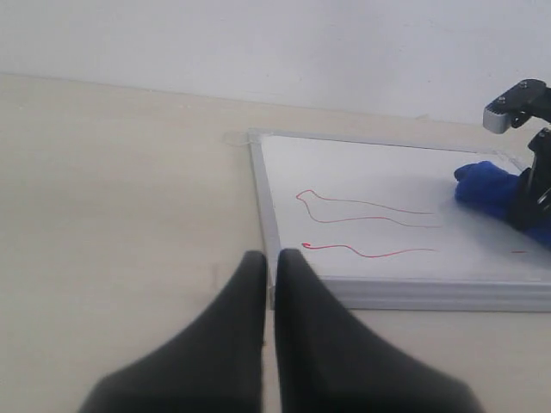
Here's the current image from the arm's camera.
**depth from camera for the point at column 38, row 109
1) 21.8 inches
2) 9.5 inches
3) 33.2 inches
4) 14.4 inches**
1

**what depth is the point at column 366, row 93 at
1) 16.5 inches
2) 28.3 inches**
2

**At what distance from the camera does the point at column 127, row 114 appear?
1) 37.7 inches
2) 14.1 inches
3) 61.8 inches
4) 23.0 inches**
4

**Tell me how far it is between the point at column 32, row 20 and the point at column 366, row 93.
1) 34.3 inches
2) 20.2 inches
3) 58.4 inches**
2

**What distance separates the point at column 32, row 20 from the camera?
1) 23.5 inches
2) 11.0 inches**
1

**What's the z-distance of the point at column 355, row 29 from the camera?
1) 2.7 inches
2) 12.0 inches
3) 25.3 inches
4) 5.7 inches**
3

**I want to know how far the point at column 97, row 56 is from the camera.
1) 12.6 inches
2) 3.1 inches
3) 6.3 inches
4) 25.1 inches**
4

